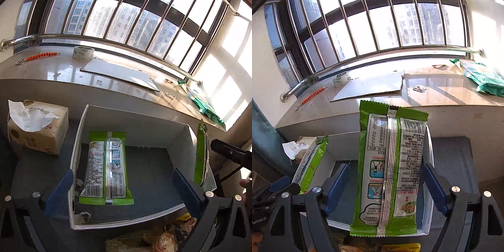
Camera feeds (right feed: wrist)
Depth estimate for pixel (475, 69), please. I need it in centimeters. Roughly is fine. approx. 33 cm
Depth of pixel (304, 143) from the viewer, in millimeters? approx. 357 mm
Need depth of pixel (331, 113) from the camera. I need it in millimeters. approx. 371 mm
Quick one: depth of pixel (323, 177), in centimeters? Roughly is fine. approx. 30 cm
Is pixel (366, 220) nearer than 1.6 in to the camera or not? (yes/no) no
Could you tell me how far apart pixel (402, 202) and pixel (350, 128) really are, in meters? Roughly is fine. approx. 0.30 m
